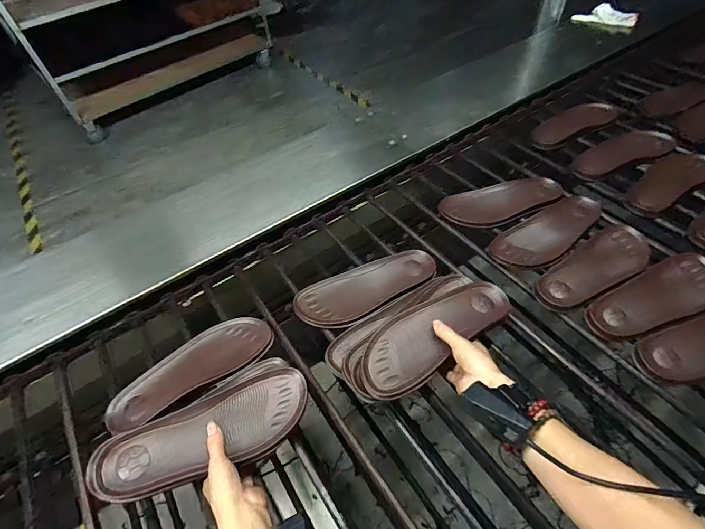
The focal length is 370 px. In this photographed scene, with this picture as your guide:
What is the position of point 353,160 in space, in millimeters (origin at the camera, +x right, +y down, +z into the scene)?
(2, -275, 987)

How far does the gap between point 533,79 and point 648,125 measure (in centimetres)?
64.3

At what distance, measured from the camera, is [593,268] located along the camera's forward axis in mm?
653

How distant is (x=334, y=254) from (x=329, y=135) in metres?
2.177

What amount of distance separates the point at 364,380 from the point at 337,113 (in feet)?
8.355

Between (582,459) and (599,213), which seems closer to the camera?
(582,459)

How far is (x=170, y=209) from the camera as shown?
1654 mm

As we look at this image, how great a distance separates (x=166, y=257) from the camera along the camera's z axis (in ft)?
5.387

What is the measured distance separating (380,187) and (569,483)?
0.640 metres

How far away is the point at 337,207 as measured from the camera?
2.682ft

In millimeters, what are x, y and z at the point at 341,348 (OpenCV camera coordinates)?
(-18, 132, 582)

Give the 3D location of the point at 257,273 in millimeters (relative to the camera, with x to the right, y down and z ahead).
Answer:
(-185, 17, 725)

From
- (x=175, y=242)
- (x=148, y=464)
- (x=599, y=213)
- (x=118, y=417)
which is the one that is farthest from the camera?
(x=175, y=242)

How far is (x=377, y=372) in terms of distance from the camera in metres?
0.508

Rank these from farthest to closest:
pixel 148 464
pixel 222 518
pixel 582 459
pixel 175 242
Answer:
pixel 175 242, pixel 148 464, pixel 222 518, pixel 582 459

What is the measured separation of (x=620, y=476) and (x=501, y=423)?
0.100 meters

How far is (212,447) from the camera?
17.72 inches

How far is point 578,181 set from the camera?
0.845 metres

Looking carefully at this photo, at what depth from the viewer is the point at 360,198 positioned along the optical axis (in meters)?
0.836

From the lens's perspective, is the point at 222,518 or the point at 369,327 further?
the point at 369,327

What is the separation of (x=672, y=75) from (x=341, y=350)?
1386mm

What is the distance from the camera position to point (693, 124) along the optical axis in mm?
1138

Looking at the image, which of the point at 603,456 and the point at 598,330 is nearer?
the point at 603,456
